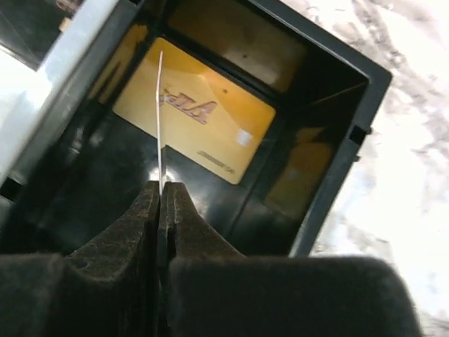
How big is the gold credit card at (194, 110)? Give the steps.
Physical size: about 8.6 cm
Endpoints: (134, 73), (256, 149)
Size in pixels = sqrt((256 - 134)^2 + (149 - 73)^2) = 144 px
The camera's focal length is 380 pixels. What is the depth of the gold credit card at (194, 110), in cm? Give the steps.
Depth = focal length * physical size / size in pixels = 380 * 8.6 / 144 = 22.7 cm
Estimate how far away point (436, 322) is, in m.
0.249
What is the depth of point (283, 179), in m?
0.205
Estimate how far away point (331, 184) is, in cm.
16.3
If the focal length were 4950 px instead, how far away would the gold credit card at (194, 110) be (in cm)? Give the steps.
Depth = focal length * physical size / size in pixels = 4950 * 8.6 / 144 = 295.6 cm
